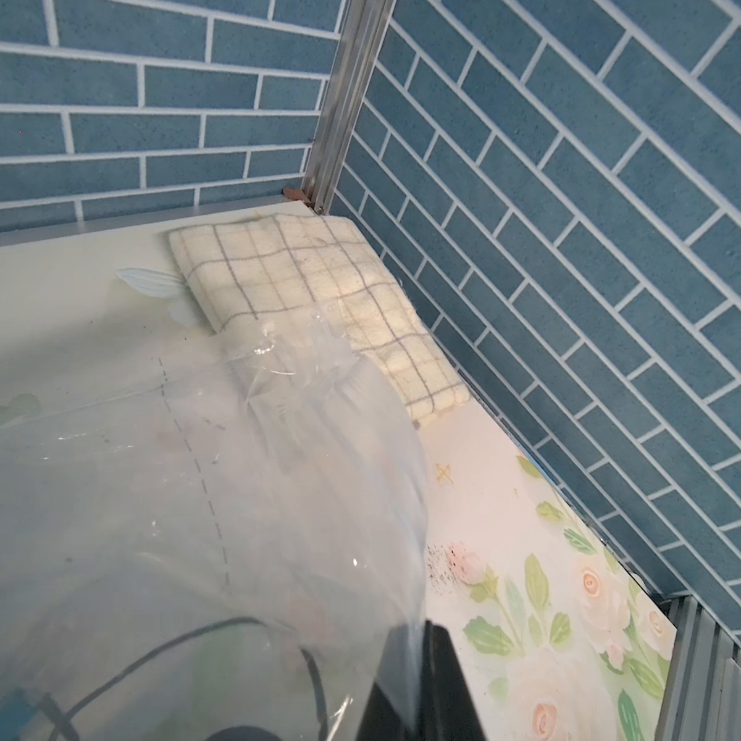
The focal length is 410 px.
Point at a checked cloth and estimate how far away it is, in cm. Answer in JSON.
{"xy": [325, 301], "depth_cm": 42.4}
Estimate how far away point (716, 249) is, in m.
0.36
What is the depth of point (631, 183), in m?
0.38
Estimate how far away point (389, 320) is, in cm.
44.5
